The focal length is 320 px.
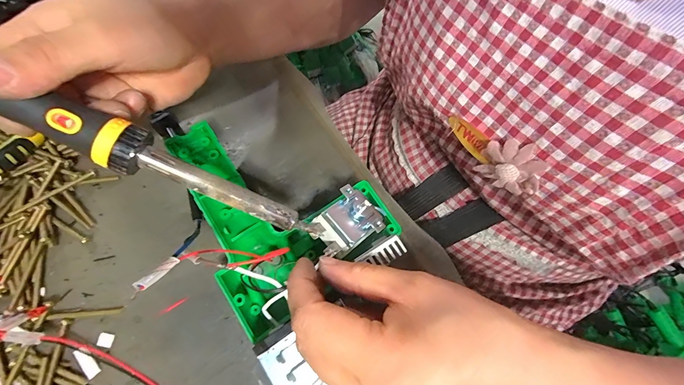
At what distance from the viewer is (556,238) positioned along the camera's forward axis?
0.237 m

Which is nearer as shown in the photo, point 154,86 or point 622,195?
point 622,195

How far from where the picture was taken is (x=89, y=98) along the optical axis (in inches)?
7.06

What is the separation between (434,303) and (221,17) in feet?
0.669

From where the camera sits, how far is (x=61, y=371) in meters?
0.201

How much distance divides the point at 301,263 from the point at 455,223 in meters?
0.165

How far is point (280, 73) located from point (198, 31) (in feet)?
0.355

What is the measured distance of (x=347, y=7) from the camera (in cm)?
28.7

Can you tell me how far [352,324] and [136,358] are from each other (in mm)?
165

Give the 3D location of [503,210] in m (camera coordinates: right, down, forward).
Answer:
(0.123, 0.014, 0.242)

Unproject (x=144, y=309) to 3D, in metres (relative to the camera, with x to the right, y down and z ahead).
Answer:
(-0.133, 0.079, 0.216)

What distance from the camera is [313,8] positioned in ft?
0.842

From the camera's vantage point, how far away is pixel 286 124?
0.888ft

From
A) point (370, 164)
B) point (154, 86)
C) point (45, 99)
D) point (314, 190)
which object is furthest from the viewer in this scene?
point (370, 164)

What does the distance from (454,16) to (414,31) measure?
0.032m

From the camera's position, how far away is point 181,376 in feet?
0.671

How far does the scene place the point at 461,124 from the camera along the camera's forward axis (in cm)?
20.0

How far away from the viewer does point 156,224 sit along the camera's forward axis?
237mm

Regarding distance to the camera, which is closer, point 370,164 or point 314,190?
point 314,190

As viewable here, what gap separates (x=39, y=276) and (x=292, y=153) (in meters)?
0.197

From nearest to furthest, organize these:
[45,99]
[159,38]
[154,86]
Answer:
[45,99], [159,38], [154,86]

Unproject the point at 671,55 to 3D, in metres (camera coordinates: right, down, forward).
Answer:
(0.126, -0.052, 0.122)

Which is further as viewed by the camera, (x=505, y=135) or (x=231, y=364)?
(x=231, y=364)
